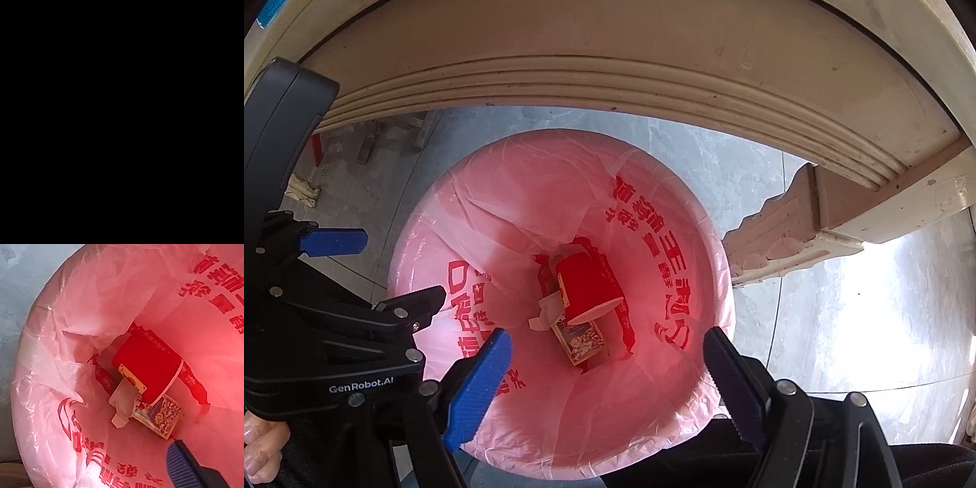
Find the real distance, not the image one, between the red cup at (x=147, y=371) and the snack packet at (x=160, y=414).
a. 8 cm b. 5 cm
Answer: a.
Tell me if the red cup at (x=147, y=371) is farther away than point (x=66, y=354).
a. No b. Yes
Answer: b.
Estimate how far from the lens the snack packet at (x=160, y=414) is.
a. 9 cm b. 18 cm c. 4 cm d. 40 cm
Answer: d.
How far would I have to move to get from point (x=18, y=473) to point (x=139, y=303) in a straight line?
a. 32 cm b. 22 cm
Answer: a.
